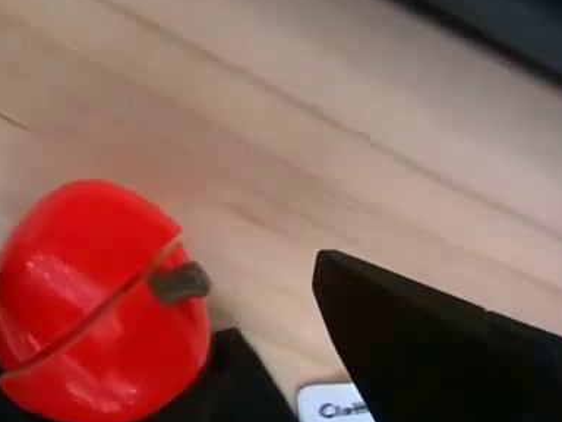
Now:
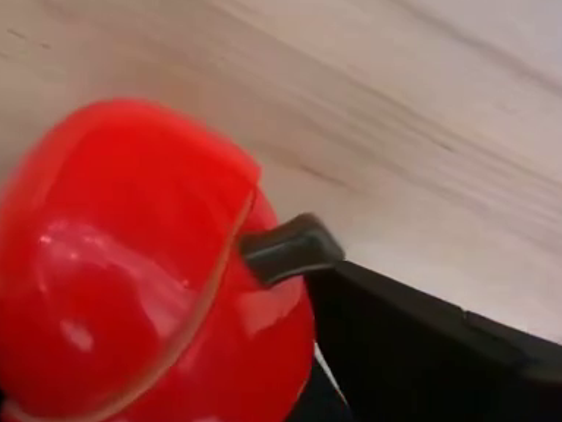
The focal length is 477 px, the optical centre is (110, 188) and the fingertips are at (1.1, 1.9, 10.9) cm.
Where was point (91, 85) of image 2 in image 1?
[100, 156]
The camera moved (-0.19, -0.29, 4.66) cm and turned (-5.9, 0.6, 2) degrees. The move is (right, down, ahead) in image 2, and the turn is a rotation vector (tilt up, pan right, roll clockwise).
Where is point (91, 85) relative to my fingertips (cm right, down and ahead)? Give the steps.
Match in image 1: (100, 156)
Lens distortion: small
Without the rotation = (100, 156) rotated by (5.9, -0.6, -2) degrees = (93, 107)
Disparity in y = 107 - 85 = 22 px
Pixels from centre = 107 - 188 = -81 px
Depth = (focal length * move down - pixels from centre * move ahead) / disparity = (477 * (-0.29) - (-81) * 4.66) / 22 = (-138.33 - (-377.46)) / 22 = 239.13 / 22 = 10.9 cm
Right of the camera = (x - centre x) * depth / focal length = (91 - 110) * 10.9 / 477 = -0.4 cm
Down from the camera = (y - centre y) * depth / focal length = (85 - 188) * 10.9 / 477 = -2.4 cm
Offset = (right, down, depth) - fingertips = (-0.4, -2.4, 10.9) - (1.1, 1.9, 10.9) = (-1.5, -4.3, 0.0) cm
Would the fingertips close on that exact spot? no
